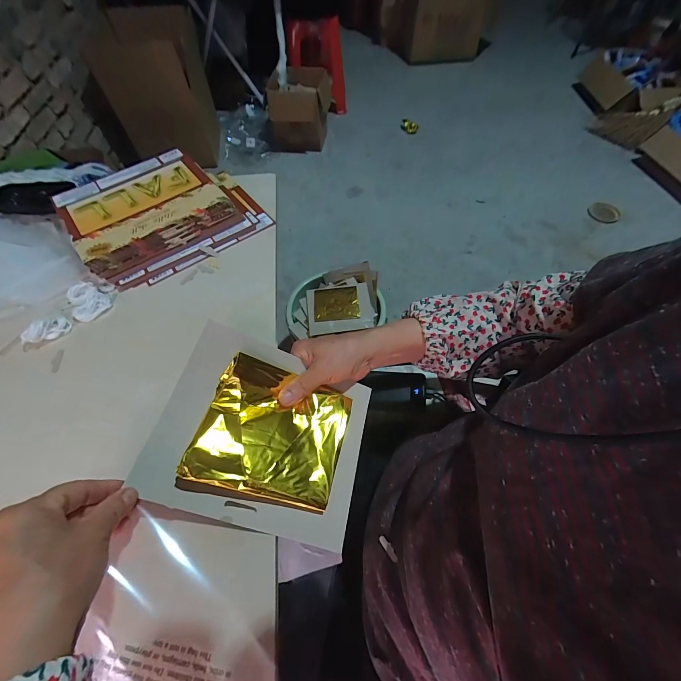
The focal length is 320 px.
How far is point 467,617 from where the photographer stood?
256 millimetres

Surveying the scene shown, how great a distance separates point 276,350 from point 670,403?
29.9cm

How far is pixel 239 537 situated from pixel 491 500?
0.695 feet

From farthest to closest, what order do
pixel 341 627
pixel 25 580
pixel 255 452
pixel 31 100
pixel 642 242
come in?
pixel 642 242, pixel 31 100, pixel 341 627, pixel 255 452, pixel 25 580

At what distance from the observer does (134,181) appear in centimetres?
45.2

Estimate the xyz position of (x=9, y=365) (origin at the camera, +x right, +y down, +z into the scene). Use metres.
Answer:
(-0.370, 0.028, 0.353)

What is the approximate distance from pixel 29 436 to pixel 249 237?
1.079ft

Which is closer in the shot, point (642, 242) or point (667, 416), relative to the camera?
point (667, 416)

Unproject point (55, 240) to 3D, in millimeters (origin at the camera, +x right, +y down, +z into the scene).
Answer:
(-378, -133, 420)

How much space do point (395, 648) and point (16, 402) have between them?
18.79 inches

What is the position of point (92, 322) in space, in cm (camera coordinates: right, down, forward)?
(-29.8, -2.1, 37.9)

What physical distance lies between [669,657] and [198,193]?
56.9 centimetres

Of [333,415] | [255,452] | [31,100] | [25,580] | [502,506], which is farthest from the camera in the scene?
[31,100]

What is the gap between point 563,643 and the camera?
175 millimetres

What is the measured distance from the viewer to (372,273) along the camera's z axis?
1011mm

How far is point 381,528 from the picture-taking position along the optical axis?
14.64 inches

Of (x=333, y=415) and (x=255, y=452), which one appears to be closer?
(x=255, y=452)

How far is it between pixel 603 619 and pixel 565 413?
0.116 metres

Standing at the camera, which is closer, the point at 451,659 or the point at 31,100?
the point at 451,659

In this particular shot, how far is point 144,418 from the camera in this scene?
1.090ft

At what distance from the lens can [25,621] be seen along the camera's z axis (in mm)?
151

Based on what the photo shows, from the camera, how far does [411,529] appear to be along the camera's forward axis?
0.312m

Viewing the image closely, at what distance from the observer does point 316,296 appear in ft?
3.228
